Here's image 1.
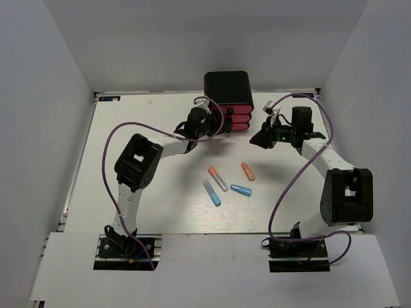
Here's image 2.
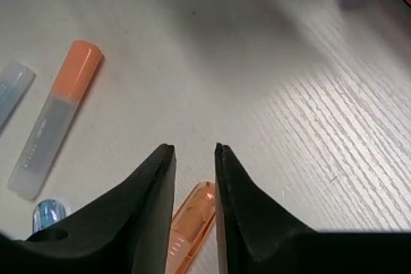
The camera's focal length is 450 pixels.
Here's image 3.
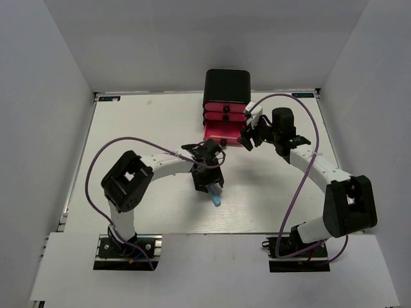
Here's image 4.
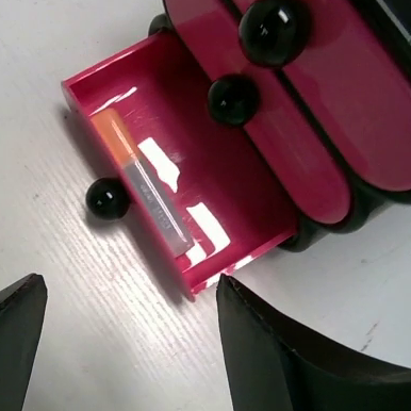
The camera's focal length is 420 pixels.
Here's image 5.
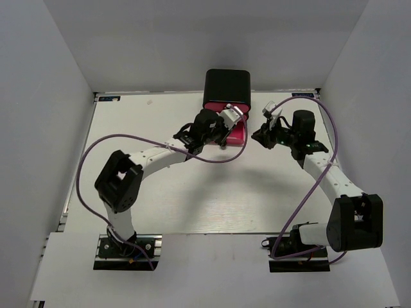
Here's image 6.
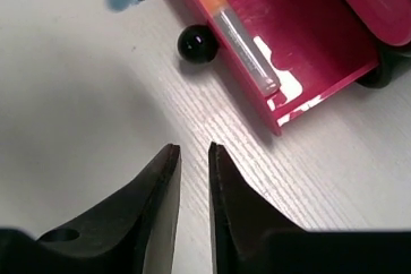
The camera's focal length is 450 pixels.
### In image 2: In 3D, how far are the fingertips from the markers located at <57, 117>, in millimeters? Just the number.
198

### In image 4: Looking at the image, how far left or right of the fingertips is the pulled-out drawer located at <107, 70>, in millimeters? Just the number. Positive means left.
24

